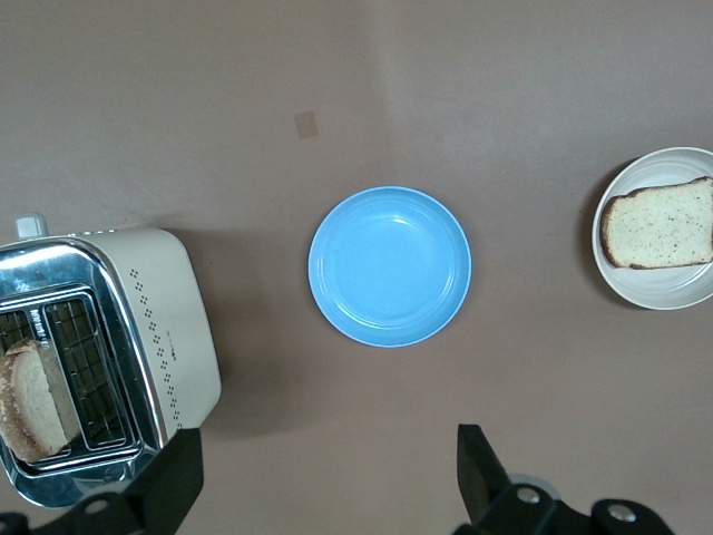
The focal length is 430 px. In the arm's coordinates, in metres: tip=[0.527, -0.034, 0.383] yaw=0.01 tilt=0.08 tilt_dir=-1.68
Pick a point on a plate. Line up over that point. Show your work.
Plate: pixel (390, 253)
Where the gripper would land: (354, 272)
Error right in the picture ~ 0.045 m
Error up in the picture ~ 0.022 m
Picture right, in the arm's axes = (cos(yaw), sin(yaw)) = (cos(0.01), sin(0.01)) = (1.000, 0.010)
Picture up, in the arm's axes = (-sin(yaw), cos(yaw)) = (-0.010, 1.000)
Move = error right * picture right + error up * picture up = 0.045 * (1.000, 0.010) + 0.022 * (-0.010, 1.000) = (0.045, 0.022) m
Target = tip + move = (0.527, -0.034) + (0.045, 0.022) = (0.572, -0.012) m
Length of the move = sqrt(0.045**2 + 0.022**2) = 0.050 m
Lined up before moving (within 0.02 m)? 0.050 >= 0.02, so no
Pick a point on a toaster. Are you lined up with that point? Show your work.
Toaster: pixel (109, 298)
Where the gripper would land: (354, 272)
Error right in the picture ~ -0.208 m
Error up in the picture ~ 0.010 m (as if seen from straight overhead; perspective puts the point's pixel below the landing spot)
Picture right, in the arm's axes = (cos(yaw), sin(yaw)) = (cos(0.01), sin(0.01)) = (1.000, 0.010)
Picture up, in the arm's axes = (-sin(yaw), cos(yaw)) = (-0.010, 1.000)
Move = error right * picture right + error up * picture up = -0.208 * (1.000, 0.010) + 0.010 * (-0.010, 1.000) = (-0.208, 0.008) m
Target = tip + move = (0.527, -0.034) + (-0.208, 0.008) = (0.319, -0.026) m
Length of the move = sqrt((-0.208)**2 + 0.008**2) = 0.208 m
Lined up (within 0.02 m)? 0.208 >= 0.02, so no
